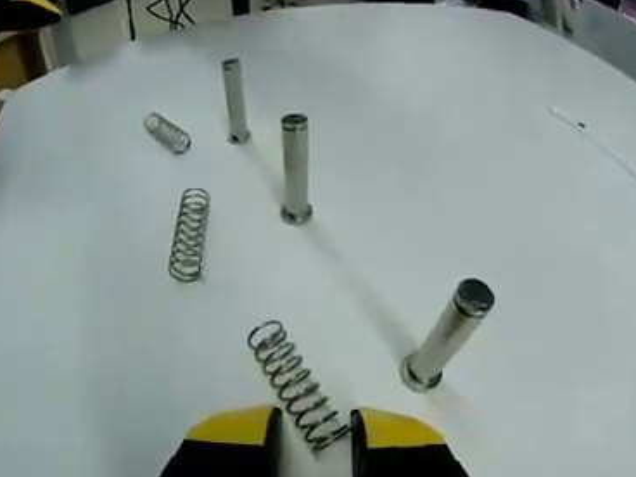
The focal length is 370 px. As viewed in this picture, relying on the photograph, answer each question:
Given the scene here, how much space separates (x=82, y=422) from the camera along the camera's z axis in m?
0.112

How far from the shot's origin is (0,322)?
137mm

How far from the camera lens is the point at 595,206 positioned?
21.8 centimetres

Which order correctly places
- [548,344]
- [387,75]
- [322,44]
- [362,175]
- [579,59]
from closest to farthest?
[548,344] → [362,175] → [387,75] → [322,44] → [579,59]

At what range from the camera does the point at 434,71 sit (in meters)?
0.359

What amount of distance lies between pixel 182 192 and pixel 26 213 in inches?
4.75

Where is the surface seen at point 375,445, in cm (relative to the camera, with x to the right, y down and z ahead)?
(1.6, 5.4, 8.5)

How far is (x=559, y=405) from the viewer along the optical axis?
0.405 feet

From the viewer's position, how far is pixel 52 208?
0.645ft

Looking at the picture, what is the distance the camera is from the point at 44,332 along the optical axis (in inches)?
5.41

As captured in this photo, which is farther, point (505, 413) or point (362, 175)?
point (362, 175)

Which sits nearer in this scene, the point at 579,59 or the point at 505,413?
the point at 505,413

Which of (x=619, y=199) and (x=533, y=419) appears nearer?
(x=533, y=419)

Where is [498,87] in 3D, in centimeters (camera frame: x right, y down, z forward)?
(20.2, -17.0, 34.9)

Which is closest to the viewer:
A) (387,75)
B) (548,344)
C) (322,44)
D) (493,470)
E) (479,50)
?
(493,470)

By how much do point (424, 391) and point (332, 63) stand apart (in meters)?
0.332

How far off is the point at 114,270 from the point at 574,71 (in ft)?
2.308

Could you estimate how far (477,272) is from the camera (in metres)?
0.173

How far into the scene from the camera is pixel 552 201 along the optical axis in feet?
0.711

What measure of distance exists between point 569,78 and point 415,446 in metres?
0.599

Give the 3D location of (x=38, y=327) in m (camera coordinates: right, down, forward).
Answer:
(-0.138, 0.043, 0.139)

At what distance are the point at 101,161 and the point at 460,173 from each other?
253 mm

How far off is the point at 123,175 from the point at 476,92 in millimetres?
329
